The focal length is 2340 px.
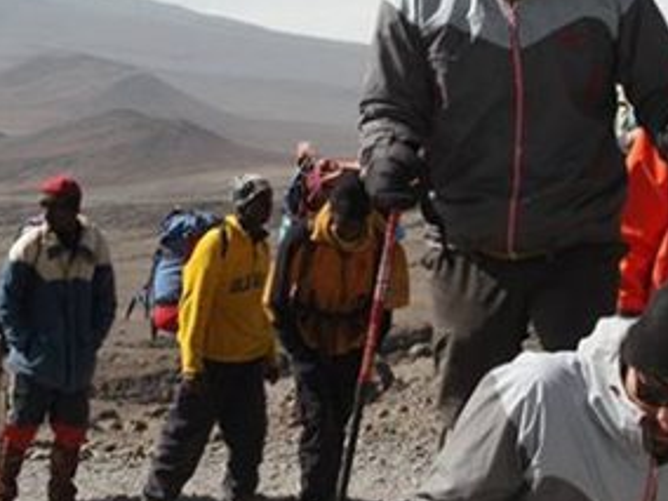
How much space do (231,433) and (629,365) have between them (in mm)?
5608

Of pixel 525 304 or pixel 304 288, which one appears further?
pixel 304 288

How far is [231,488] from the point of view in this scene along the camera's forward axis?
10.5 meters

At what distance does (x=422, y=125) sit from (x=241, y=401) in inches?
185

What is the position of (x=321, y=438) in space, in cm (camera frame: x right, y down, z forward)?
(-6, 80, 1001)

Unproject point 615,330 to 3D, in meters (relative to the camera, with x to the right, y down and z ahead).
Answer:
(0.61, 0.17, 5.17)

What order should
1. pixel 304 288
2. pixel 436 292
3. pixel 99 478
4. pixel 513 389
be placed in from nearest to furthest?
1. pixel 513 389
2. pixel 436 292
3. pixel 304 288
4. pixel 99 478

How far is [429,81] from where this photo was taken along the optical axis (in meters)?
5.89

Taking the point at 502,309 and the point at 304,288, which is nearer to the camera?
the point at 502,309

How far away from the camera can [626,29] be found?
19.1 ft

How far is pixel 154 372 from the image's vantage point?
23422 millimetres

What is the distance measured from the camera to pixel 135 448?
1419 centimetres

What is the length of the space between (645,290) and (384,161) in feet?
3.14

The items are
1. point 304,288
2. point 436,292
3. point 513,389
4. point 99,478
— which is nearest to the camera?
point 513,389

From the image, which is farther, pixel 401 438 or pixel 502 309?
pixel 401 438

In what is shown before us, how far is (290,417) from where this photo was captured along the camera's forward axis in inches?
583

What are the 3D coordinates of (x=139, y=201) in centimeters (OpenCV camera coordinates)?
(-447, -113, 5366)

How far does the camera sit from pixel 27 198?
59643mm

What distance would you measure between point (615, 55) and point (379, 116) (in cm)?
60

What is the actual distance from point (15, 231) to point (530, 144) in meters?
44.9

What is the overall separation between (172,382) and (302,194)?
13167mm

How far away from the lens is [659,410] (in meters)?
4.99

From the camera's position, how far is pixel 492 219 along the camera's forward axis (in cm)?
585
